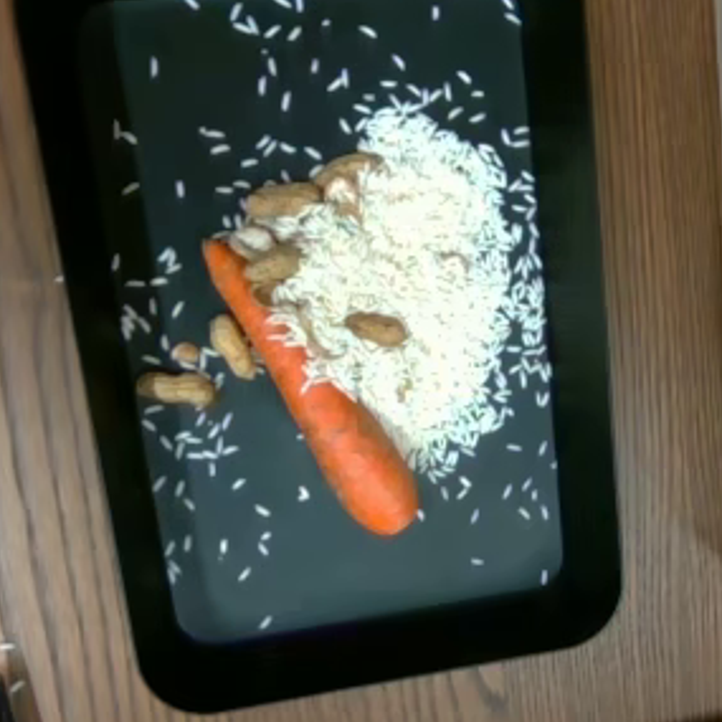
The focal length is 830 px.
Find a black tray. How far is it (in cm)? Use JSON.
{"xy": [361, 611], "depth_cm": 34.9}
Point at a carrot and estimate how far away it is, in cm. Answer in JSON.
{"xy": [355, 452], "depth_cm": 31.1}
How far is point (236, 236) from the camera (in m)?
0.301
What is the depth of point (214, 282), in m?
0.304
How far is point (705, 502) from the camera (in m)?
0.368
